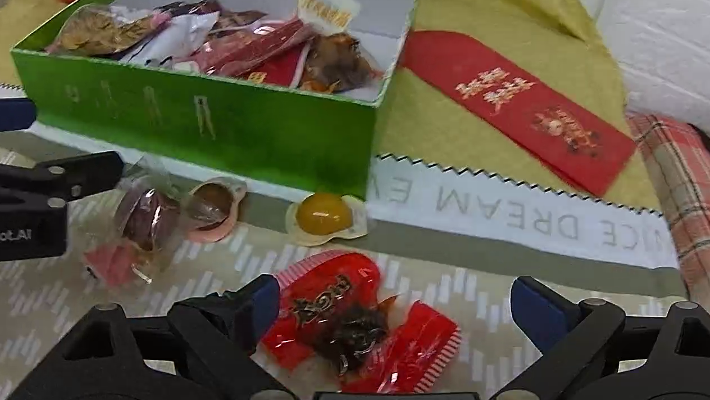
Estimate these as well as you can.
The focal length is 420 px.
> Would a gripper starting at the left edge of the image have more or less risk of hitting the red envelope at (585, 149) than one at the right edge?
less
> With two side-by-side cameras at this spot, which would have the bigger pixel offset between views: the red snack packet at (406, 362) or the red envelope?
the red snack packet
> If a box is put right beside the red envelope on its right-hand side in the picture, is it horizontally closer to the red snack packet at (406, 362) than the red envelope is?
no
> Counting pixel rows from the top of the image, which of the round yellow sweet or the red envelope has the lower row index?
the red envelope
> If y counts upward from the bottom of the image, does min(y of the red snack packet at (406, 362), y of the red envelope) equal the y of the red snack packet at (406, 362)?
yes
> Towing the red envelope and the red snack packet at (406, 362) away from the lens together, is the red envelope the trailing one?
no
